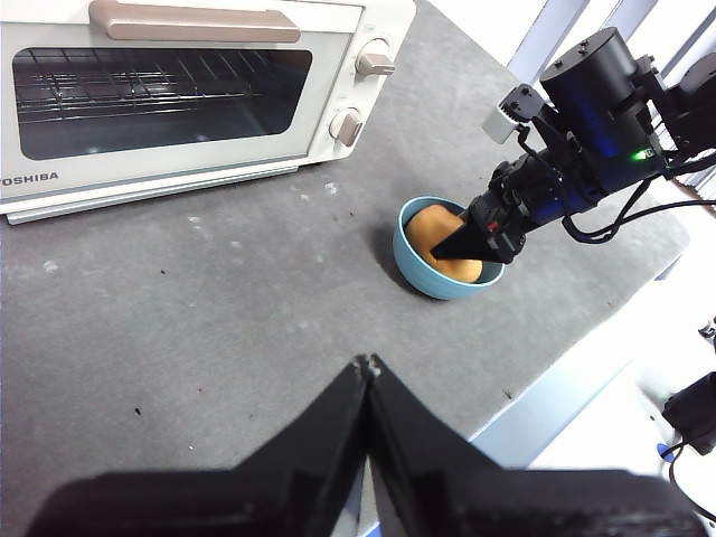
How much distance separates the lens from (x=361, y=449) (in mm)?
110

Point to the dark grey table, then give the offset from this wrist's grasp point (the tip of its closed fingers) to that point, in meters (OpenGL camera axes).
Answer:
[201,302], offset (-0.136, 0.002, -0.296)

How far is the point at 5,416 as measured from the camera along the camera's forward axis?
313 mm

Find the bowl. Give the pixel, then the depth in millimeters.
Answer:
[430,281], 489 millimeters

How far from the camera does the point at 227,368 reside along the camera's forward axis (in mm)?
390

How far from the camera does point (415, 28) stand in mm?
1003

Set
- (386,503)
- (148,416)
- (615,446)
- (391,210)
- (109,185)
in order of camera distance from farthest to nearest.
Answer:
(391,210)
(615,446)
(109,185)
(148,416)
(386,503)

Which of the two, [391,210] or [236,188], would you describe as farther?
[391,210]

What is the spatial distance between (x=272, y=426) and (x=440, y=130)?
1.788 feet

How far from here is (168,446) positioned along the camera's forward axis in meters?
0.339

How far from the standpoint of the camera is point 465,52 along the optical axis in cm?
103.0

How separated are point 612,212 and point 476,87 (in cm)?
32.6

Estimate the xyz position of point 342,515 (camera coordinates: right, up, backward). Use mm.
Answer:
(-4, -44, -91)

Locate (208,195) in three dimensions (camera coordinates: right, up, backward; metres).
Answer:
(-0.155, 0.072, -0.500)

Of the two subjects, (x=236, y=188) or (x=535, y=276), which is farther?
(x=535, y=276)

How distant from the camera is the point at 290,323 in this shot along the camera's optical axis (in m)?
0.439

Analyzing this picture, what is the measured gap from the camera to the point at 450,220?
0.513m

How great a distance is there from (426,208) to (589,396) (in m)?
0.259

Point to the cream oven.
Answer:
[169,88]

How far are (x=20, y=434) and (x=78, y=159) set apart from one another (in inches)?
7.70
